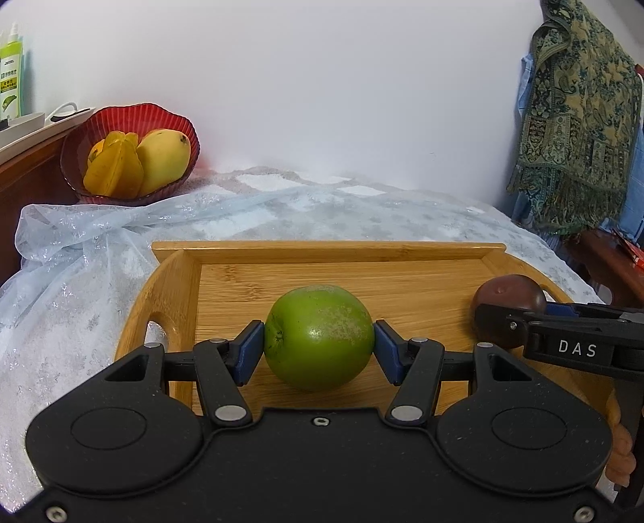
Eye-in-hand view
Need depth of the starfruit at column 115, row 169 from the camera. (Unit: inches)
Maybe 11 in.

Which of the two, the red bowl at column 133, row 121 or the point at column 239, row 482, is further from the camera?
The red bowl at column 133, row 121, it's more distant.

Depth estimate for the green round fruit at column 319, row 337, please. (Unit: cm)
Close to 13 cm.

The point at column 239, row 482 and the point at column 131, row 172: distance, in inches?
14 in or so.

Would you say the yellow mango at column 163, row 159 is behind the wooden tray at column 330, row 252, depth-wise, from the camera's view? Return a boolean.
true

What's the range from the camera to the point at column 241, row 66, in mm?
About 446 mm from the camera.

